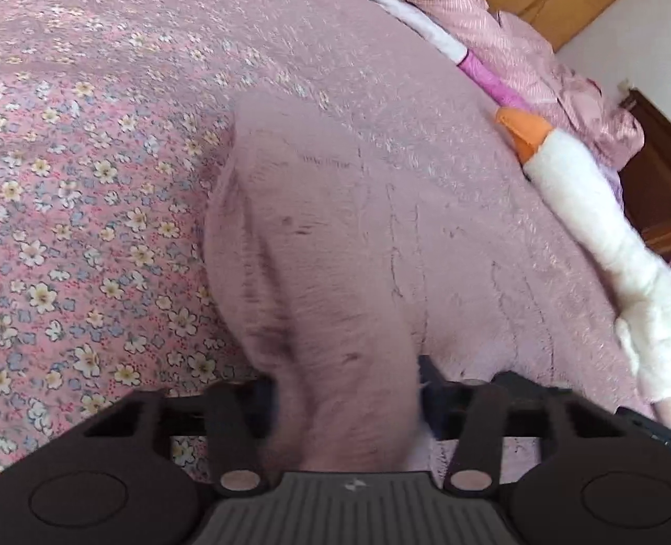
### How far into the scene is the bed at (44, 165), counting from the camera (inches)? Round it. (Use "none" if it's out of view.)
5 inches

